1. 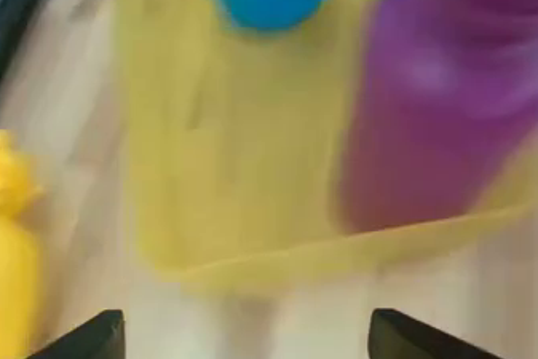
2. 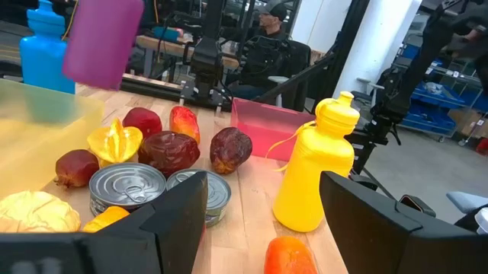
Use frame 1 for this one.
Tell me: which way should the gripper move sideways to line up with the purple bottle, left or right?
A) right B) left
A
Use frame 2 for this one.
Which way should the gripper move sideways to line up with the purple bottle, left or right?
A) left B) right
A
